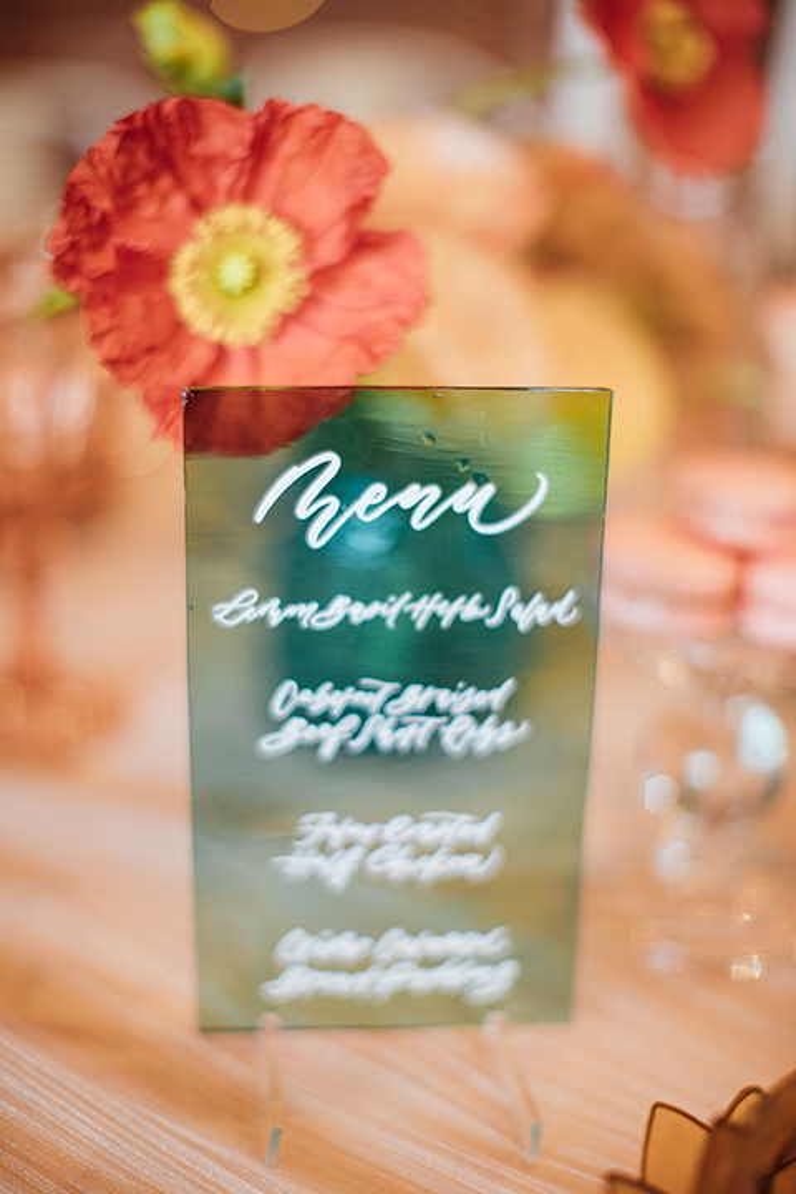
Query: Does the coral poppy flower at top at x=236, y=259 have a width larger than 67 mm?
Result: Yes
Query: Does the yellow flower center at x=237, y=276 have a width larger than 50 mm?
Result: No
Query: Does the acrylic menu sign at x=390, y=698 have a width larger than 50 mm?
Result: Yes
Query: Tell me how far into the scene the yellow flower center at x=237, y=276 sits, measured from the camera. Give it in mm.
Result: Roughly 364 mm
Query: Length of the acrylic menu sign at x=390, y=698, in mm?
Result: Roughly 181 mm
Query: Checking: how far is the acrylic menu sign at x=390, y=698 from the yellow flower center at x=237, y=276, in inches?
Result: Roughly 4.9 in
